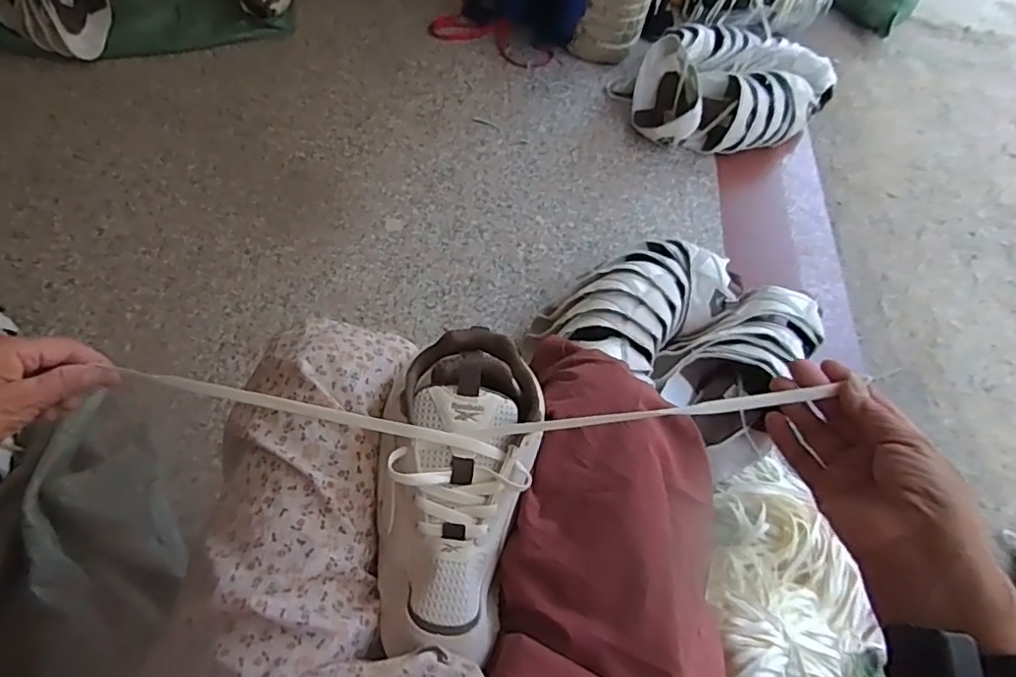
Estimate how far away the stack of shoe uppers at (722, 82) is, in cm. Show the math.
Edge pixels: (611, 83), (809, 122)
Physical span ≈ 43.4 cm
Span in the image = sqrt((809 - 611)^2 + (122 - 83)^2) = 202 px
Focal length ≈ 570 px
Distance = focal length * physical span / span in the image = 570 * 43.4 / 202 = 122.5 cm
